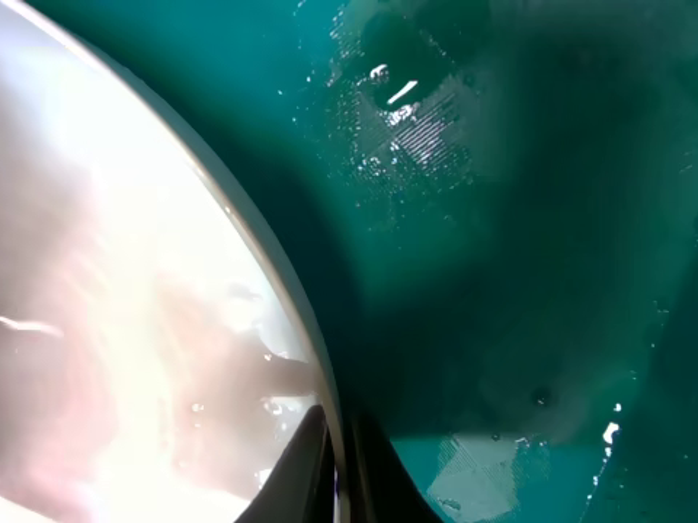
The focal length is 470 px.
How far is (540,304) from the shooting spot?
80 millimetres

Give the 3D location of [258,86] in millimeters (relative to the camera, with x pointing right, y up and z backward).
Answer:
(-15, 30, -79)

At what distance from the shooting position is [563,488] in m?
0.092

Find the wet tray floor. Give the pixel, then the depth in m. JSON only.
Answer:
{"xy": [562, 218], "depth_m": 0.074}

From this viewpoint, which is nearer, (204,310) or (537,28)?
(537,28)

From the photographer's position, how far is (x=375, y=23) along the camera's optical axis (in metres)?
0.071

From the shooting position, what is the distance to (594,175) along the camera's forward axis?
0.071m

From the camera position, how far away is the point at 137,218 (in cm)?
9.0

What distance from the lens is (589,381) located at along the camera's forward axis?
83 mm

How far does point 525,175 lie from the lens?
7.4cm

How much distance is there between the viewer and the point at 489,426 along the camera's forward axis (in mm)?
91

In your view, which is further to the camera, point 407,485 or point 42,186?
point 42,186

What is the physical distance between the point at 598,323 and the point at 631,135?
0.030 m

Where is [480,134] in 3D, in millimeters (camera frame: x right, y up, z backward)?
(20, 20, -73)

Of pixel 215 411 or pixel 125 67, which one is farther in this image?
pixel 215 411

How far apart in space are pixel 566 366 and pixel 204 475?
0.277 ft

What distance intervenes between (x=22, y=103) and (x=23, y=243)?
0.103 ft

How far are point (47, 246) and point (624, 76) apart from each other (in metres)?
0.111
